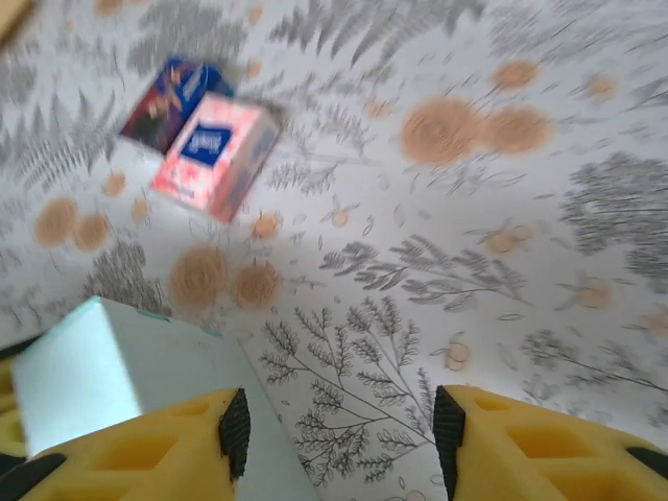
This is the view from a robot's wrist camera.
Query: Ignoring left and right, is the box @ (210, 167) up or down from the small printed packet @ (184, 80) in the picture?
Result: Down.
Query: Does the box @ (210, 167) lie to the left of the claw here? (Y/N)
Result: Y.
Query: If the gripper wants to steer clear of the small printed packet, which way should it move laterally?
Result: Right.
